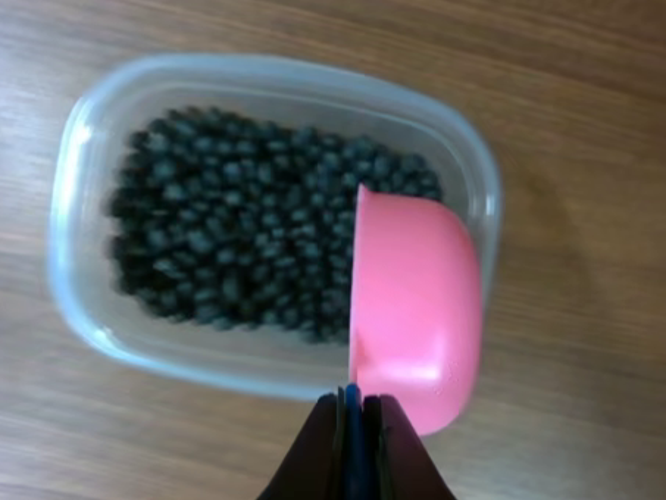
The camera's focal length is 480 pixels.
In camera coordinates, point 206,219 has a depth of 205 mm.
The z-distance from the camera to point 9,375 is 256 mm.
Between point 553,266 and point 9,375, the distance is 289 mm.
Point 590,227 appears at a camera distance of 242 mm.
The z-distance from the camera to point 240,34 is 240 mm.
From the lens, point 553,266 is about 244 mm away.
